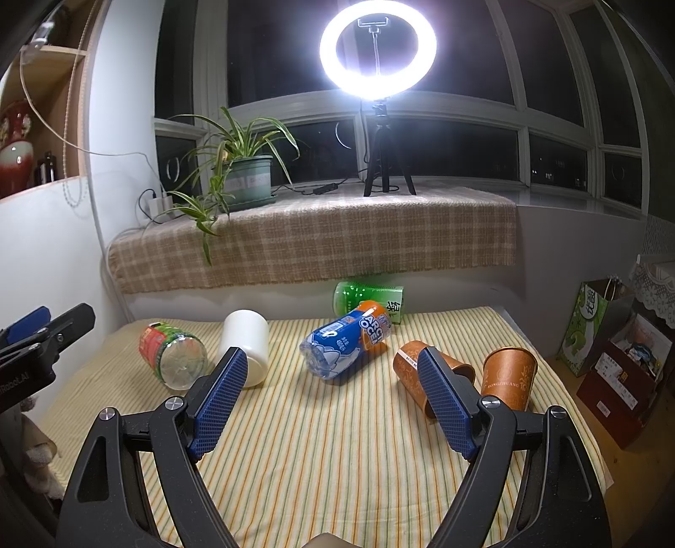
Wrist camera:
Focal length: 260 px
(1) How far would I have to move to get from the striped cloth located at column 338, row 443 to the blue bottle located at column 345, row 341 in a straight line? In inches, please.
Solution: 5 inches
(2) The blue bottle located at column 345, row 341 is it farther from camera than pixel column 149, row 274?
Solution: no
(3) please estimate depth for the striped cloth located at column 338, row 443
In inches, please.
Solution: 9 inches
(4) Does pixel column 252, row 78 appear deeper in the image than pixel column 166, row 219?
Solution: yes
(5) whats closer to the camera pixel column 525, row 262 or pixel column 300, row 414
Solution: pixel column 300, row 414
(6) Camera distance of pixel column 275, row 259? In inches, please.
Solution: 18 inches
(7) I'd like to know the distance between pixel column 525, row 262 and pixel column 252, row 78. In inches, please.
Solution: 51 inches
